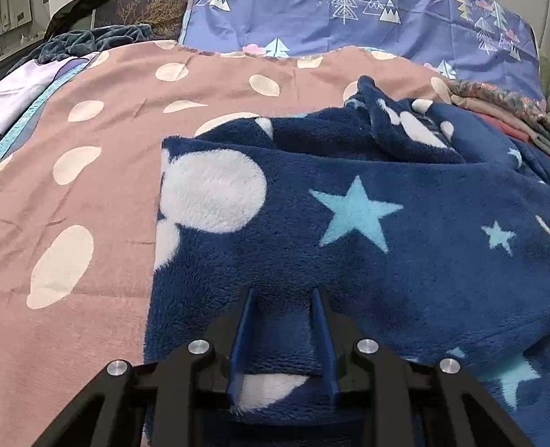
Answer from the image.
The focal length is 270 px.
**which is nearer, the spot at 354,247 or the spot at 83,57
Return JSON.**
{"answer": "spot at 354,247"}

**Compute the norm of the vector from the spot at 83,57 to the spot at 463,261. I need it in millimeters. Roughly is fine. Return JSON.**
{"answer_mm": 748}

**Guess how far the spot at 251,306 is from the lens. I need it in millimeters. Roughly is fine. Return JSON.**
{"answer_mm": 101}

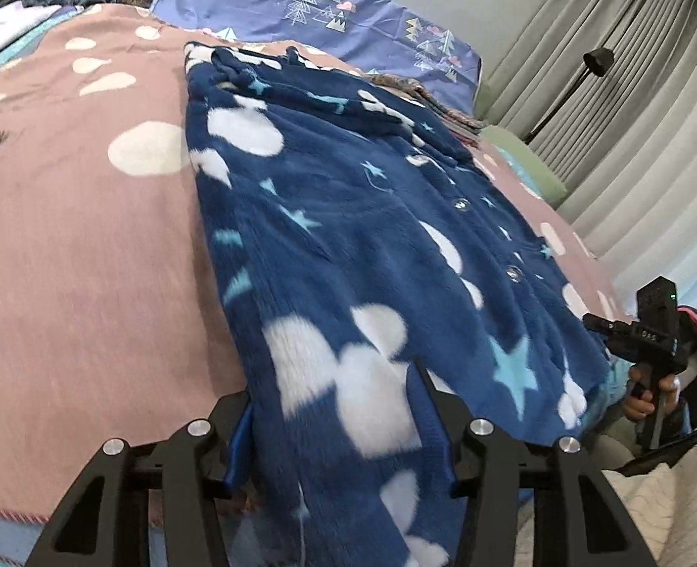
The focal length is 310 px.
**which is nearer, the spot at 322,379 or the spot at 593,243
Return JSON.**
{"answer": "spot at 322,379"}

**Compute the norm of the vector from the spot at 157,357 to the spot at 322,379. I need it in millimeters. Roughly is fine. Return JSON.**
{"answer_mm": 63}

**Guess how far the spot at 304,547 is from the lens. I need it in millimeters. Roughly is fine. Return JSON.**
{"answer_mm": 69}

